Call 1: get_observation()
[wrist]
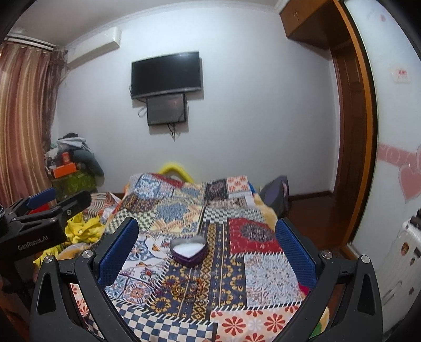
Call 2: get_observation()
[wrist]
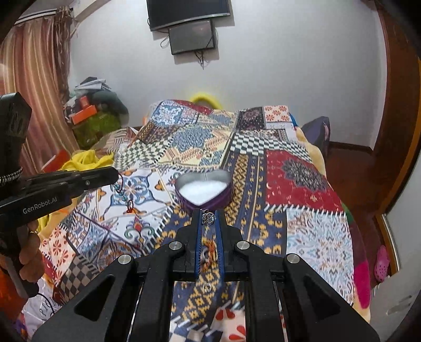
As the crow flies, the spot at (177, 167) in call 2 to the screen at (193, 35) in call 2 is 1311 mm.
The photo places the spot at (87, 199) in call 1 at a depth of 132 mm.
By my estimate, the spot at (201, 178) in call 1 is 1742 mm from the camera.
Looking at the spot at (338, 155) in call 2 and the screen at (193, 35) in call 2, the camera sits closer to the screen at (193, 35) in call 2.
